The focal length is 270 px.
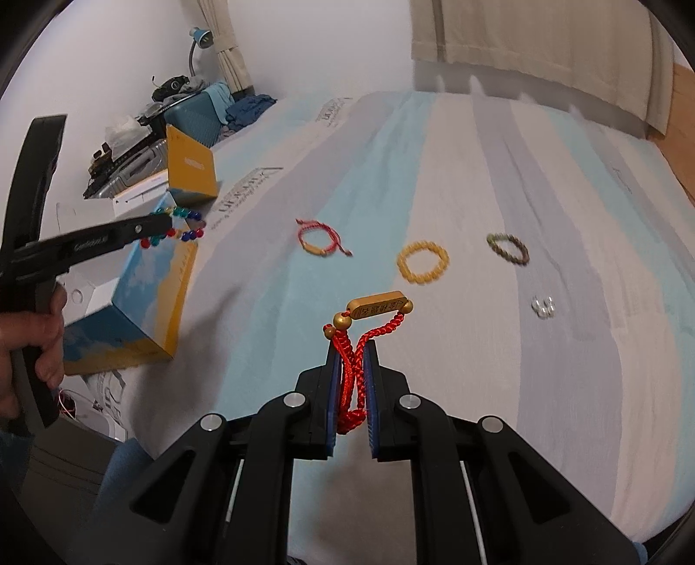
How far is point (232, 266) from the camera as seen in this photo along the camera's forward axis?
1.180 ft

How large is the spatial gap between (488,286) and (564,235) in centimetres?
19.6

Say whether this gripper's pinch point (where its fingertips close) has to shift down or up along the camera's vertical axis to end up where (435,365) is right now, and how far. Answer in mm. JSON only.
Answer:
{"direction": "down", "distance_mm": 40}

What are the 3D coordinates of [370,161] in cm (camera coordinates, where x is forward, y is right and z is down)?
(54.4, 3.3, -26.6)

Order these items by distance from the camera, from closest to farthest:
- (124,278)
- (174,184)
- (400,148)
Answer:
(124,278) < (174,184) < (400,148)

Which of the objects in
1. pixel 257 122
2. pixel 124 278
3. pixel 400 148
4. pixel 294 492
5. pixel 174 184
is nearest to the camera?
pixel 294 492

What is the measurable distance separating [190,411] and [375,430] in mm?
265

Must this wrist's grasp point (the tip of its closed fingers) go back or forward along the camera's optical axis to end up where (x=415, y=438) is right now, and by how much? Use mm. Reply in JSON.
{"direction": "back", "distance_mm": 64}

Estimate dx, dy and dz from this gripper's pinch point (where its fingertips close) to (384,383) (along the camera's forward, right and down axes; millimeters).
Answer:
(-41, 9, -2)

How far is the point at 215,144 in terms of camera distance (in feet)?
2.973

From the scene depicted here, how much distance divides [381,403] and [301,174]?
0.552m

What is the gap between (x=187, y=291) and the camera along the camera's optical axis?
0.345m

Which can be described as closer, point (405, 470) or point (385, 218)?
point (405, 470)

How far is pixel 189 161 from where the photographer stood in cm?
39.5

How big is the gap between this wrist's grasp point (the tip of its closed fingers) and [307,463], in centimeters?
14.1

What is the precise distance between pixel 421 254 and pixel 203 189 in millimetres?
452

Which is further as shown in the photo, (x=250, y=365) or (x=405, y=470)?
(x=250, y=365)

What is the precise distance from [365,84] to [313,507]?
4.370ft

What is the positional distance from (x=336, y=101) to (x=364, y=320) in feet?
3.219

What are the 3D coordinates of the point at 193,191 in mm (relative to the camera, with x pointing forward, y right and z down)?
(416, -305, -173)

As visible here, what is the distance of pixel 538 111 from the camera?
673 millimetres

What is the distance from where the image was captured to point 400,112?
2.494 feet

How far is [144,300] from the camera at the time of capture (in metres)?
0.241

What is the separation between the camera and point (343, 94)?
0.953 metres

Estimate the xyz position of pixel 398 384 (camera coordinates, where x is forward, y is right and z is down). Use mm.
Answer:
(88, 15, 35)

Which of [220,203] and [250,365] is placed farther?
[220,203]

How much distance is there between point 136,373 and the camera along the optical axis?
261mm
